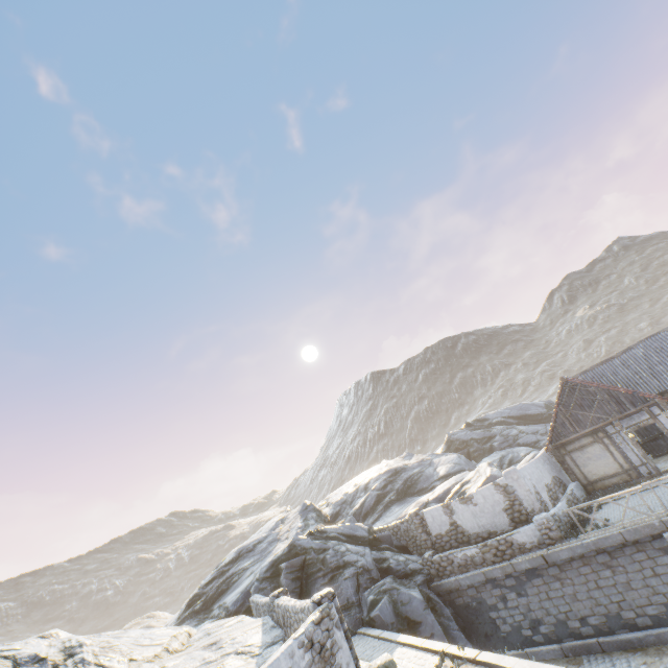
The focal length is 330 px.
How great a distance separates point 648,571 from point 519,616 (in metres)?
5.47

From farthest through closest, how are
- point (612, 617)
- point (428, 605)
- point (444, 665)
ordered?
point (428, 605), point (612, 617), point (444, 665)

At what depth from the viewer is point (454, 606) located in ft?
53.5

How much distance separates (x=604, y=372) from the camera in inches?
920

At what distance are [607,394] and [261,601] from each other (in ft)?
68.3

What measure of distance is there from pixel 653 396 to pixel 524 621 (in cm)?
1216

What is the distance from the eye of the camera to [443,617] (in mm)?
15602

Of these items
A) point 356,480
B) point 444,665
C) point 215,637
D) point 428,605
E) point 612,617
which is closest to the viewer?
point 444,665

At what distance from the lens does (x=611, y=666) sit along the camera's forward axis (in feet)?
38.6

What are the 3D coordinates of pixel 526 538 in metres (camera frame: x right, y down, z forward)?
(8.65, 9.17, 15.01)

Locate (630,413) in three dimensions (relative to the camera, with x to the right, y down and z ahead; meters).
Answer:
(15.57, 4.19, 17.52)

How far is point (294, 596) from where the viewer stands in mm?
17406

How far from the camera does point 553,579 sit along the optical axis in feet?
46.1

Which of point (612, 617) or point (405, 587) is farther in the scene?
point (405, 587)

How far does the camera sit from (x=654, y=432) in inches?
779

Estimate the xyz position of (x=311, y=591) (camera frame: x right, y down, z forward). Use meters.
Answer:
(-1.17, 13.46, 17.47)

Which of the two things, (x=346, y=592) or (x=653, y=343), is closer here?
(x=346, y=592)

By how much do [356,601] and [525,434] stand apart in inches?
1009

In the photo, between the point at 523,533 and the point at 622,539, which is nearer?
the point at 622,539

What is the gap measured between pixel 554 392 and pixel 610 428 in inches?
2200

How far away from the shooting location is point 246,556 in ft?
80.9

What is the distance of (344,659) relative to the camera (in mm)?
8711

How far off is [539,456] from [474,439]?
19148mm
